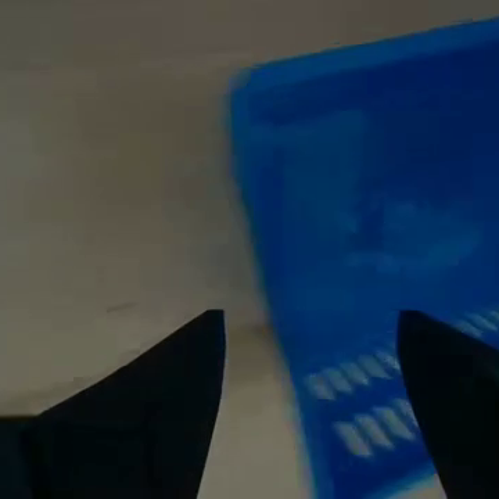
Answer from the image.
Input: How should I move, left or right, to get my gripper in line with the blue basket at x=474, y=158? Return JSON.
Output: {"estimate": "right"}
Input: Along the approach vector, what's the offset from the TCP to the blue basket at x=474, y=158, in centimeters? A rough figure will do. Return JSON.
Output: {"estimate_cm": 7}
